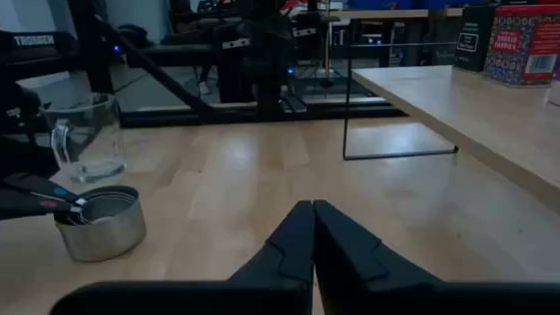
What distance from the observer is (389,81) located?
0.396 metres

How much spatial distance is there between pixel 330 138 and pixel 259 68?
0.204m

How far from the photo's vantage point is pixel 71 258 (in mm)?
346

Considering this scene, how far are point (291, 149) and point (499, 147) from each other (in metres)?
0.412

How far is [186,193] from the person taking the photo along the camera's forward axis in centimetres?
46.6

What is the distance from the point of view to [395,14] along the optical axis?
96.48 inches

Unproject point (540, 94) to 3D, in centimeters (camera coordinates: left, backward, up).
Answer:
(-24.9, -30.9, 6.0)

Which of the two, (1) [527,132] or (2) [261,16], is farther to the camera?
(2) [261,16]

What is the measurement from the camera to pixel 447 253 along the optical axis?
33.5cm

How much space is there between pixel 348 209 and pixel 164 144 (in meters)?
0.402

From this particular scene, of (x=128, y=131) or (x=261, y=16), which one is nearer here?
(x=261, y=16)

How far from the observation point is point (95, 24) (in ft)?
2.218

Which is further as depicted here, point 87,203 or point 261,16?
point 261,16

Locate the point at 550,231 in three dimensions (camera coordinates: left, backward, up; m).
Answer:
(-0.305, -0.362, -0.083)

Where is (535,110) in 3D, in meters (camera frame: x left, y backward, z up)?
(-0.212, -0.268, 0.039)

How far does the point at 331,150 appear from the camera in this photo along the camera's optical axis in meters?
0.596

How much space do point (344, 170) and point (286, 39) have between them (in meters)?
0.247

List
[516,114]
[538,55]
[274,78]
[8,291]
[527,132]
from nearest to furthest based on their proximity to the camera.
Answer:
[527,132] < [516,114] < [8,291] < [538,55] < [274,78]

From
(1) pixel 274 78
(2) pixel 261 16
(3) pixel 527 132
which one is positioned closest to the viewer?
(3) pixel 527 132

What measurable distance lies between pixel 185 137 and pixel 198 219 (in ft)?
1.032

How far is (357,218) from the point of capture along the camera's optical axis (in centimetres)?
39.9

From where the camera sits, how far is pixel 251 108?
0.798 m

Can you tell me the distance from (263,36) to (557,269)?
480mm
